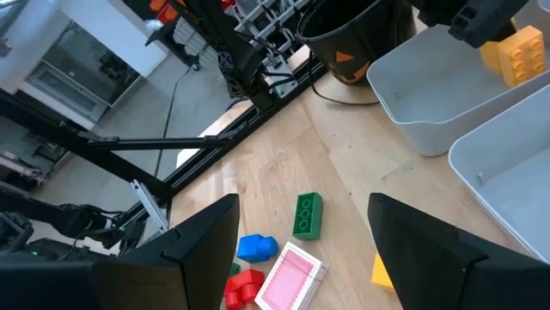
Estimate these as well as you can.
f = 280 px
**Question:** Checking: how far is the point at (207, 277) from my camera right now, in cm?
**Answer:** 7 cm

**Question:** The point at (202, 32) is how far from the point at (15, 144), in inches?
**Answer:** 233 in

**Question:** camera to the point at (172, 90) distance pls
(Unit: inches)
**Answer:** 173 in

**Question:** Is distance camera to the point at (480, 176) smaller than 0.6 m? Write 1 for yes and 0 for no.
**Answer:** 1

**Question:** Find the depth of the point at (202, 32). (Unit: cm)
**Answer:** 50 cm

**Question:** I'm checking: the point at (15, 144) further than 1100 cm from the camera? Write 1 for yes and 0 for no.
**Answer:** 0

